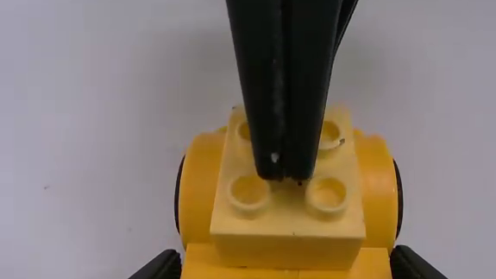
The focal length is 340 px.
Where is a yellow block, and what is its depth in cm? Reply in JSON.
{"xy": [285, 224], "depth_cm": 7.1}
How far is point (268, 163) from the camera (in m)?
0.07
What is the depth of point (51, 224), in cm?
11.0
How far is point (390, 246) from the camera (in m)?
0.09
